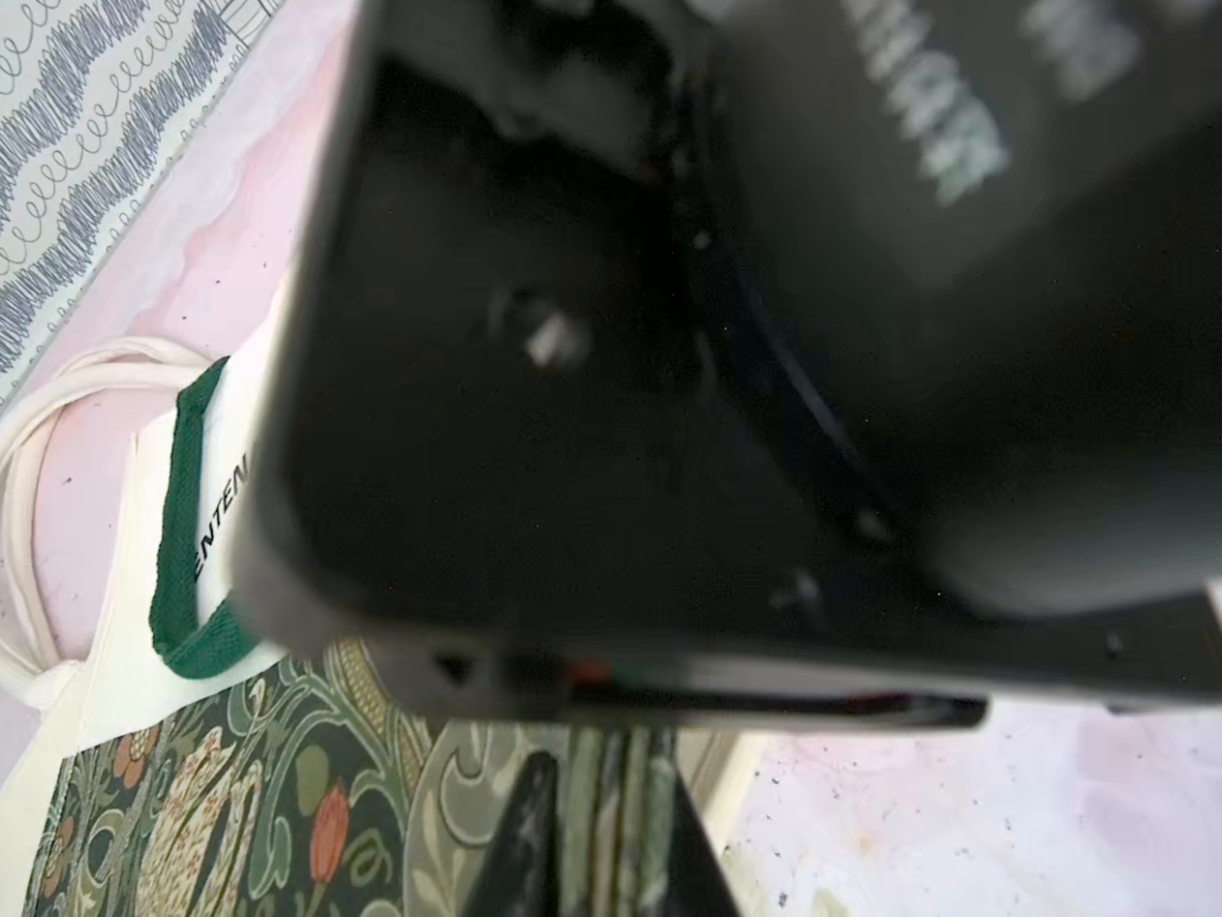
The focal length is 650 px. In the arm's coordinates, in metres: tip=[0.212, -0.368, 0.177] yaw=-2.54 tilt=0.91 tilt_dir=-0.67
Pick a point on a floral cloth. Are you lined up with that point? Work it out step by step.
Floral cloth: at (207, 861)
Where the gripper would land if lowered straight down: (759, 735)
Offset right in the picture ~ -0.180 m
Offset up in the picture ~ -0.036 m
Picture right, in the arm's axes = (cos(yaw), sin(yaw)) = (cos(-2.54), sin(-2.54)) = (-0.824, -0.566)
Picture up, in the arm's axes = (-sin(yaw), cos(yaw)) = (0.566, -0.824)
Move = offset right * picture right + offset up * picture up = -0.180 * (-0.824, -0.566) + (-0.036) * (0.566, -0.824) = (0.128, 0.132) m
New position = tip + move = (0.212, -0.368) + (0.128, 0.132) = (0.340, -0.236) m
Distance to move = sqrt(0.128**2 + 0.132**2) = 0.184 m
Lined up (within 0.02 m)? 0.184 >= 0.02, so no
